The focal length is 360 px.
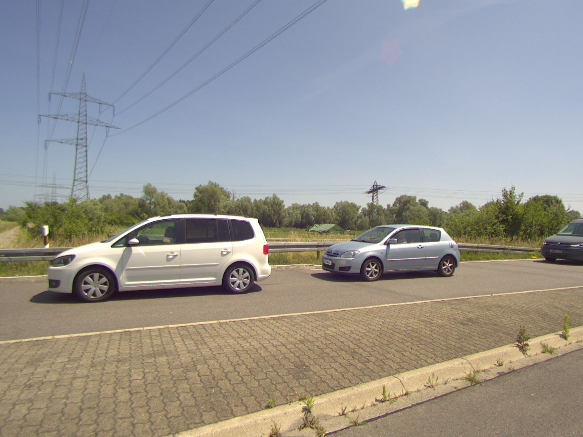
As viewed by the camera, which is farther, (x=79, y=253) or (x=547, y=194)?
(x=547, y=194)

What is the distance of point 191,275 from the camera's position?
23.4ft

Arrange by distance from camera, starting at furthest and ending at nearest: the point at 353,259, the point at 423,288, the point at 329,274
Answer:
the point at 329,274 > the point at 353,259 > the point at 423,288

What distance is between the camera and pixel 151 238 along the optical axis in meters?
7.14

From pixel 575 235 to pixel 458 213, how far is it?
13692 mm

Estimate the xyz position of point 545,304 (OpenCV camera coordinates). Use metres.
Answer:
(4.38, 1.43, 6.19)

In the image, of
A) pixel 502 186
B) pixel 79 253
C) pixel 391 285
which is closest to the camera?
pixel 79 253

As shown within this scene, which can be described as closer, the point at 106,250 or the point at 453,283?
the point at 106,250

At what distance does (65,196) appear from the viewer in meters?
20.7

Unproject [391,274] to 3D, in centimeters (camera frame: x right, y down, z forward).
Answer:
(278, 151, 997)

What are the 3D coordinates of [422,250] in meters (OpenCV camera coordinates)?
(3.66, 0.85, 10.00)

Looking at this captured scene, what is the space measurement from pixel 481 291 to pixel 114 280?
7.54 meters

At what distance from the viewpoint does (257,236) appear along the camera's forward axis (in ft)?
25.3

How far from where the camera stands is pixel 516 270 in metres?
11.1

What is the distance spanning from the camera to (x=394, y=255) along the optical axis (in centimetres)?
962

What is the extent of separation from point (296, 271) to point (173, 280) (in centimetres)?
409

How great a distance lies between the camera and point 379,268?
9474 mm

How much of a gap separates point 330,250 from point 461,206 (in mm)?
23847

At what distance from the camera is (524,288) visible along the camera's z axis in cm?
769

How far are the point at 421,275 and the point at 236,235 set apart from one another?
5291 mm

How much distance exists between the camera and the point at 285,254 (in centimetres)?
1202

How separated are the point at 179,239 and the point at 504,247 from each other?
15106mm
